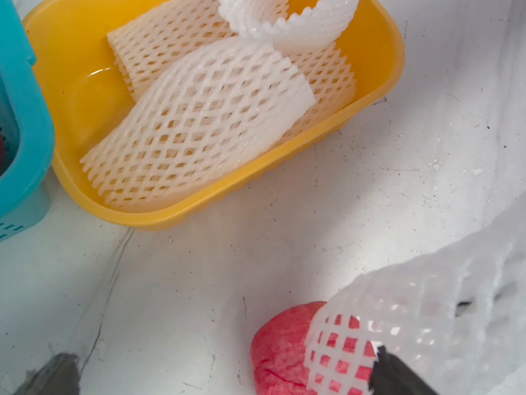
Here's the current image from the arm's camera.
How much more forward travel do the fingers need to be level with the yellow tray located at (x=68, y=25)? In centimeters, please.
19.1 cm.
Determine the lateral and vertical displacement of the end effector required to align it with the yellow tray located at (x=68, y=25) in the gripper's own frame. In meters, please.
0.112 m left, 0.075 m up.
